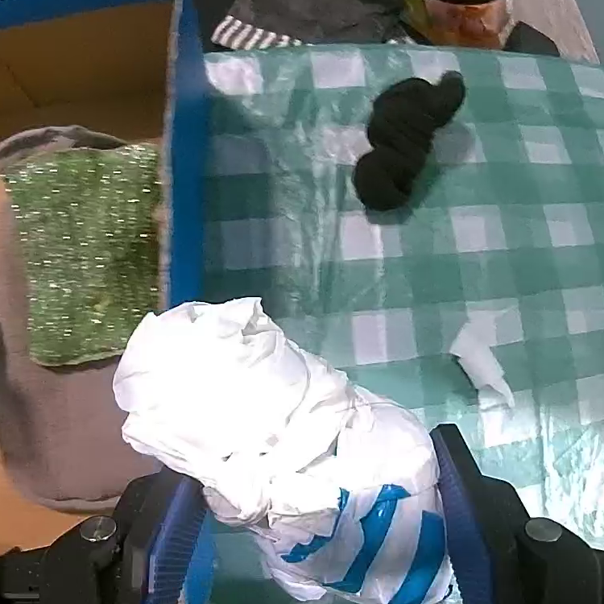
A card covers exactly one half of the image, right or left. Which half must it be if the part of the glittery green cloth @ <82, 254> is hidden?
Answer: Left
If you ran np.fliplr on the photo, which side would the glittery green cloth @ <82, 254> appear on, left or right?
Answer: Right
